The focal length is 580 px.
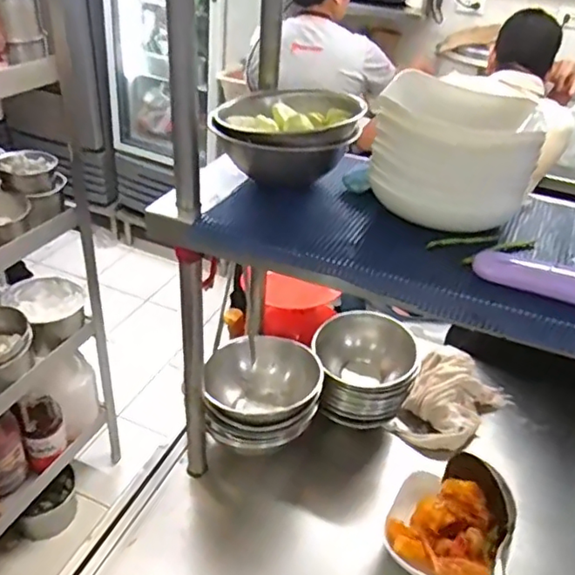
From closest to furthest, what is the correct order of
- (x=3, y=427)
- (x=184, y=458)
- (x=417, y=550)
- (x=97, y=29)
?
(x=417, y=550)
(x=184, y=458)
(x=3, y=427)
(x=97, y=29)

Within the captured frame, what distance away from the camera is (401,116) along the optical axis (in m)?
0.520

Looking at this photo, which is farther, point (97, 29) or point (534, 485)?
point (97, 29)

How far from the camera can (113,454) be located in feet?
5.657

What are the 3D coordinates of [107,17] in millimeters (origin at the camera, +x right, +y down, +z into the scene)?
(-673, -1009, 2189)

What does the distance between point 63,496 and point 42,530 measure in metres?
0.110

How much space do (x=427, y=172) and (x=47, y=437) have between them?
4.067 feet

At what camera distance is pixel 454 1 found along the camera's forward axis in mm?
2187

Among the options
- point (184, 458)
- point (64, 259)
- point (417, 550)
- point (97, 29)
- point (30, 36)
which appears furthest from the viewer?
point (64, 259)

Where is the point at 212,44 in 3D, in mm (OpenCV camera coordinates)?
(-266, -857, 2067)

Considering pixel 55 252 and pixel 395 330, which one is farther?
pixel 55 252

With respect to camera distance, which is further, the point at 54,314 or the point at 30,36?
the point at 54,314

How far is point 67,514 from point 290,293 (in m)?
1.080

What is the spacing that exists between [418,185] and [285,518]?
50.1cm

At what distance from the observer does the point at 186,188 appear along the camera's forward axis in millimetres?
573

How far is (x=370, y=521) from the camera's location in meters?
0.801

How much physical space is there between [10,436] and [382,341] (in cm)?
95.6

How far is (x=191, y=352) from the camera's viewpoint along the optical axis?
70.4 centimetres

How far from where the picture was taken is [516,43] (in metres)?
1.587

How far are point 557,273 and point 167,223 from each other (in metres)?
0.352

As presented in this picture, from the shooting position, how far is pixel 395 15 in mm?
2135

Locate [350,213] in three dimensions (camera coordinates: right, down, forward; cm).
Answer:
(6.5, -7.6, 59.9)

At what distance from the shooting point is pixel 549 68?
1584 millimetres
